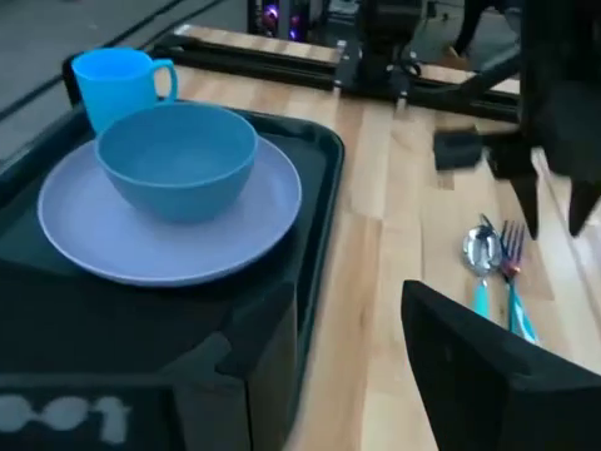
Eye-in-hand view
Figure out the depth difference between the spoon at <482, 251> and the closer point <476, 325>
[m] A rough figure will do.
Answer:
Roughly 0.32m.
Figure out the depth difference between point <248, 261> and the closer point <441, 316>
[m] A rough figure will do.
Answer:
Roughly 0.26m.
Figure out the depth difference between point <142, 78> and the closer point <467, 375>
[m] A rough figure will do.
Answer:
Roughly 0.39m.
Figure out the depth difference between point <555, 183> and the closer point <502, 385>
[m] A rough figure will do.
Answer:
Roughly 0.47m.
